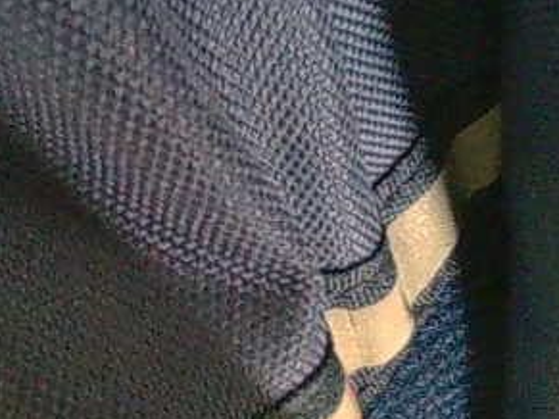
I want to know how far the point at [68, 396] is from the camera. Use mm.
57mm
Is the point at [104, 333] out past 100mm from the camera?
no
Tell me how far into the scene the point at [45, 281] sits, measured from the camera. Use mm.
56mm
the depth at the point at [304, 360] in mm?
61mm
